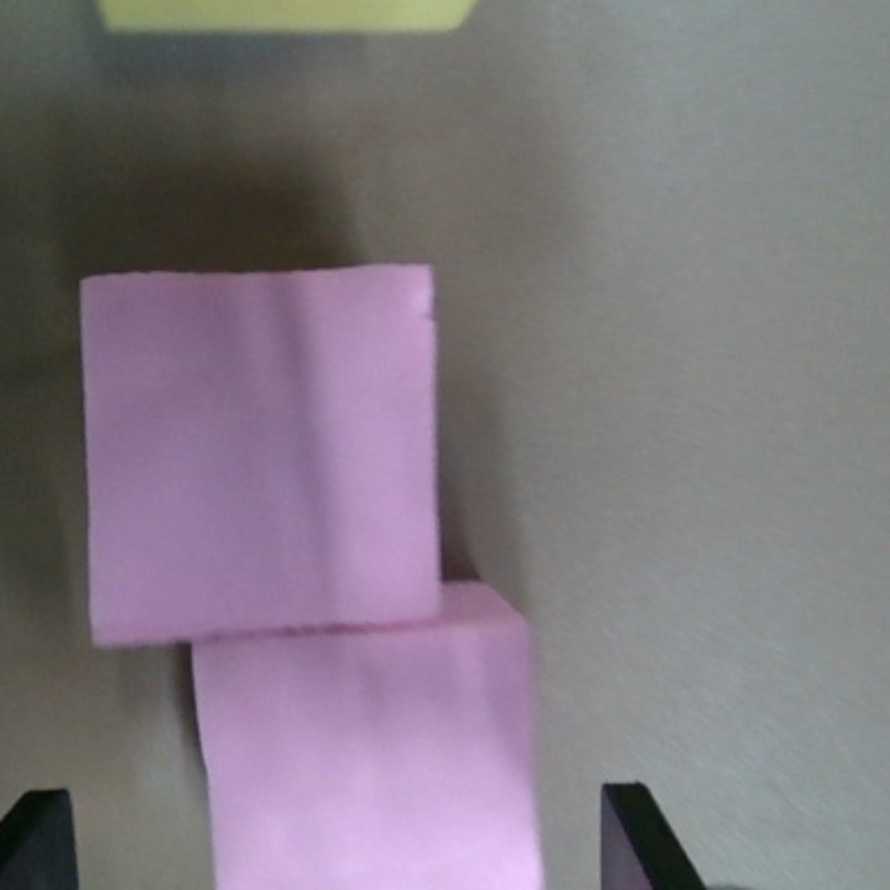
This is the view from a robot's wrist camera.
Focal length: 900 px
**Question:** Would you say the pink block near x=257, y=403 is less than 5 in from the gripper's fingertips?
**Answer:** Yes

